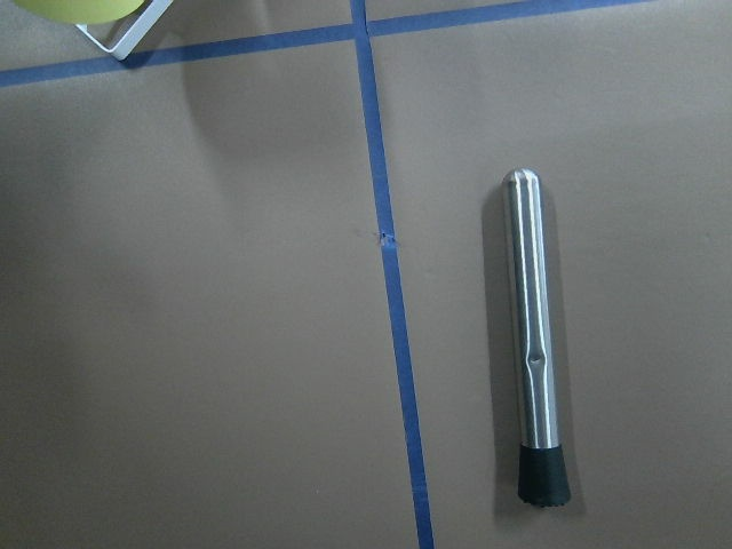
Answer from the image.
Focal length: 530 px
Operator: Work out how far pixel (x=273, y=251) is from the camera's viewpoint.
Robot: Looks like 34.4 cm.
Operator: What distance separates pixel (x=399, y=52) from the camera?
Robot: I'd say 33.9 cm.
Operator: What's the depth to pixel (x=462, y=196)?
Robot: That's 34.3 cm.
Operator: Say the depth of pixel (x=303, y=386).
Robot: I'd say 34.8 cm.
Operator: What distance is pixel (x=446, y=212) from the camera at?
Robot: The camera is 34.4 cm from pixel (x=446, y=212).
Operator: distance from camera to pixel (x=615, y=427)?
Robot: 35.1 cm or so.
Operator: What is the distance between the camera and pixel (x=309, y=358)?
Robot: 34.7 cm, roughly.
